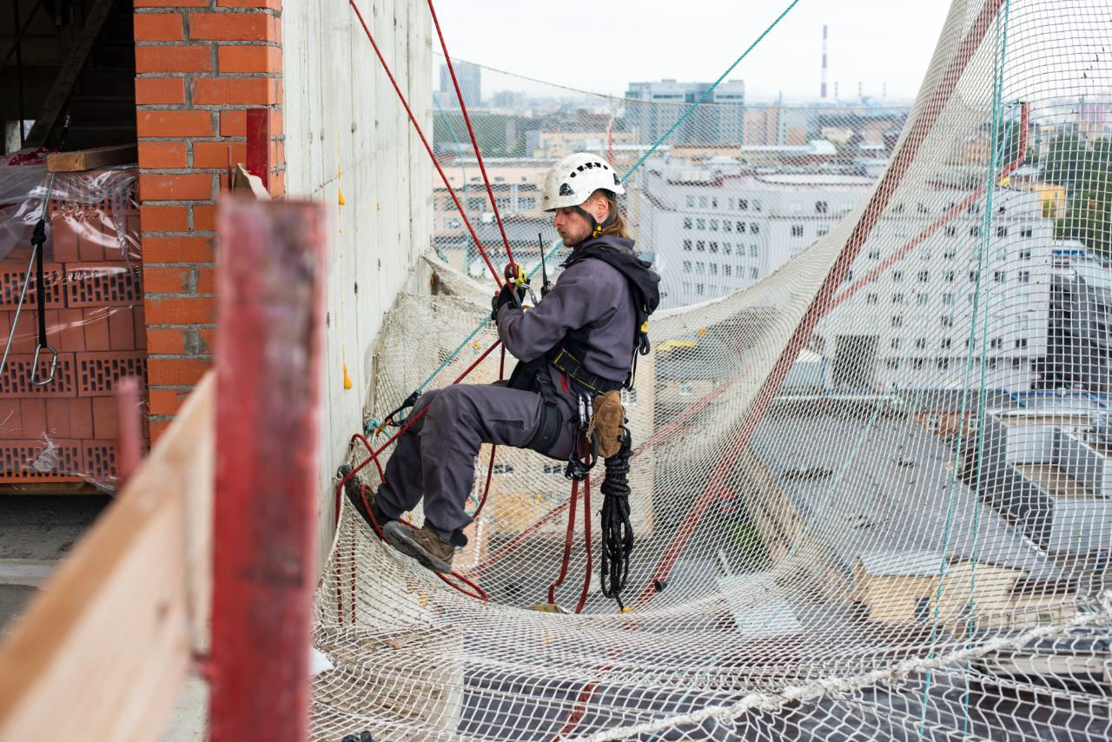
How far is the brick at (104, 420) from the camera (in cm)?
347.3
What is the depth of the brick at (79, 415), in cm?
345.5
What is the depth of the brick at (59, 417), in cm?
344.5
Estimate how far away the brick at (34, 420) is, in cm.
343.6
